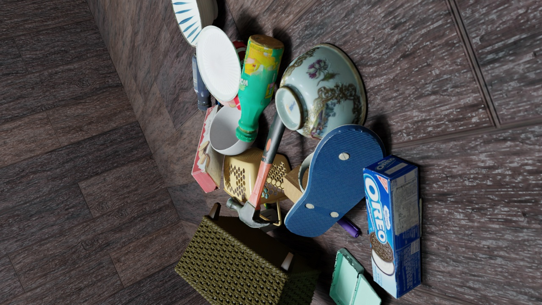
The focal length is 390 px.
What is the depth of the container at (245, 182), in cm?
95.1
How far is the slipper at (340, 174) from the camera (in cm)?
67.1
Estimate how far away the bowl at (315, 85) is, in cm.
62.8
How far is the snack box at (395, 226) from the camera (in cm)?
59.9
